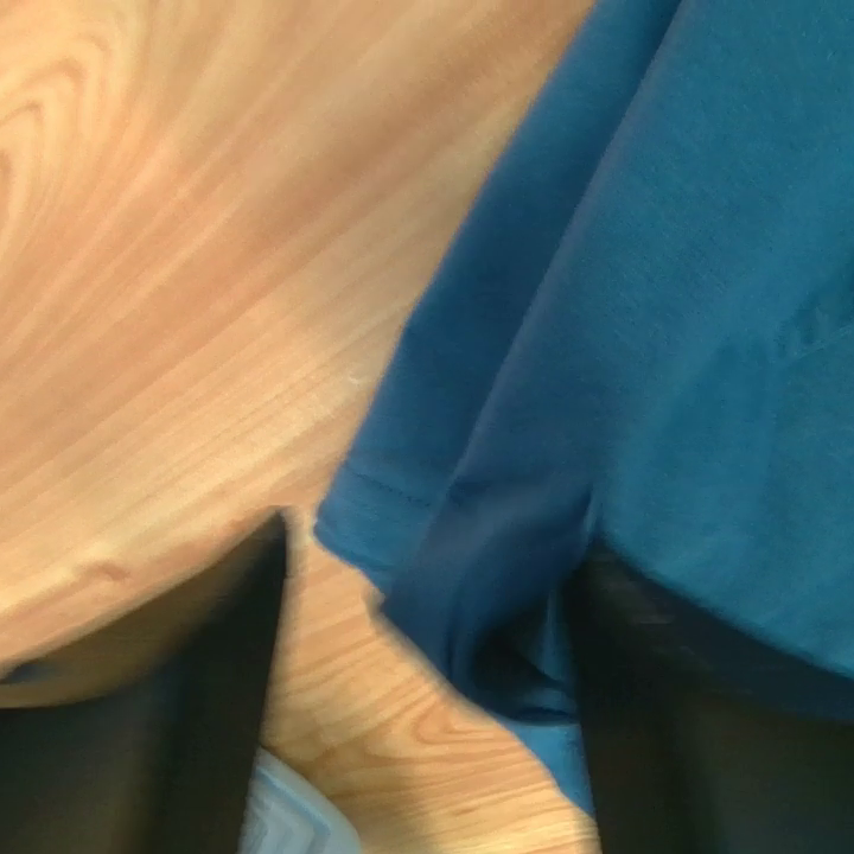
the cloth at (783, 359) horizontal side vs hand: right
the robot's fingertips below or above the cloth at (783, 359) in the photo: below
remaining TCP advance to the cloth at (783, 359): 4 centimetres
